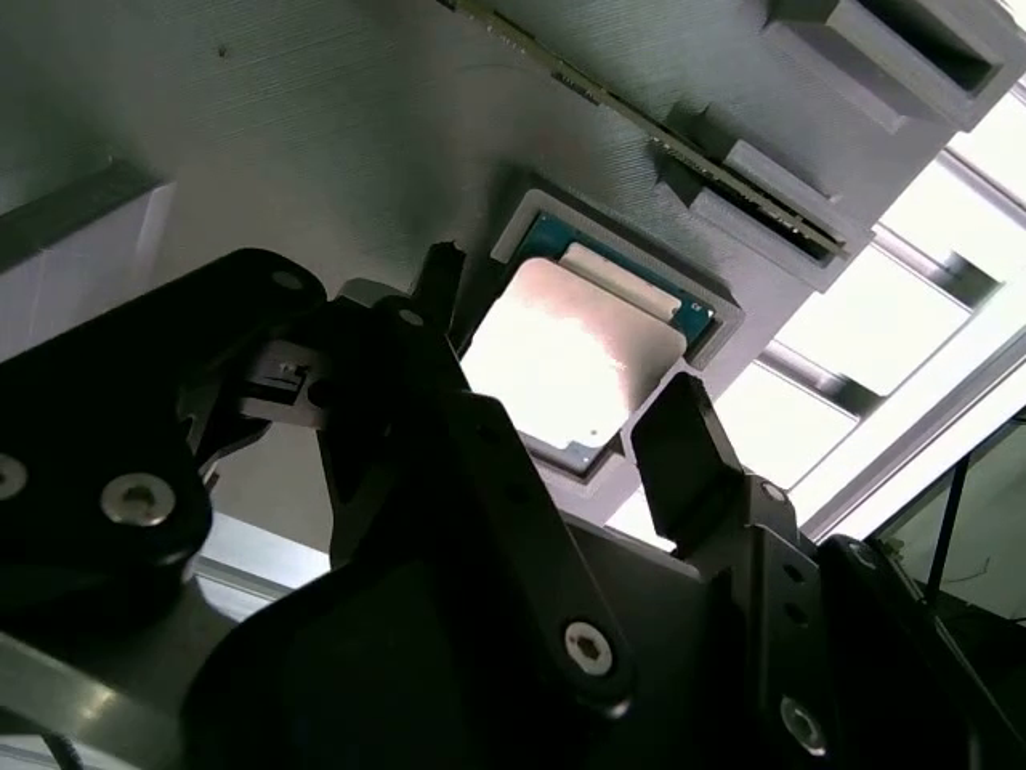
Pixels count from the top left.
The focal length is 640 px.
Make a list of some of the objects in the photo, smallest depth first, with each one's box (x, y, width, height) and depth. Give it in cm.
- gray rectangular block: [765, 0, 261, 133]; 10.5 cm
- gray rectangular block: [688, 106, 186, 151]; 11.3 cm
- gray rectangular block: [0, 164, 173, 197]; 11.7 cm
- gray rectangular block: [660, 159, 190, 133]; 12.2 cm

